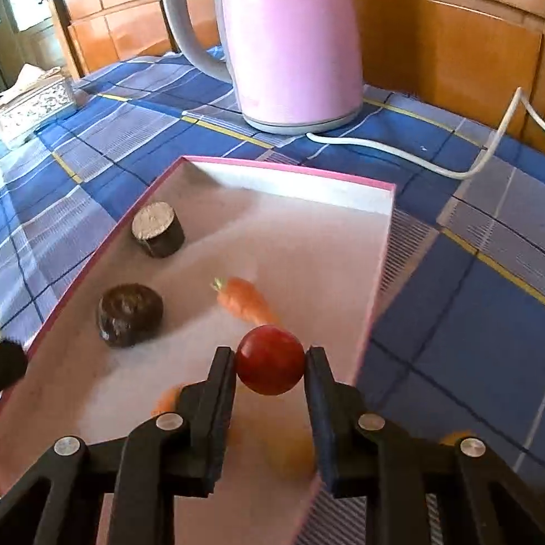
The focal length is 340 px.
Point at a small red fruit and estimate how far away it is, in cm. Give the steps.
Position in the image: (268, 353)
Endpoints: (251, 388), (288, 332)
Size in the image = sqrt((288 - 251)**2 + (388 - 332)**2) = 67 px
Actual size ~ 2.4 cm
Depth = focal length * actual size / size in the image = 340 * 2.4 / 67 = 12.2 cm
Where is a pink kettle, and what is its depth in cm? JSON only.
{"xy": [283, 5], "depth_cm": 23.9}
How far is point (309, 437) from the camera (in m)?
0.140
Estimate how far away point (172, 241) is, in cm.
24.4
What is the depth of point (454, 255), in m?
0.222
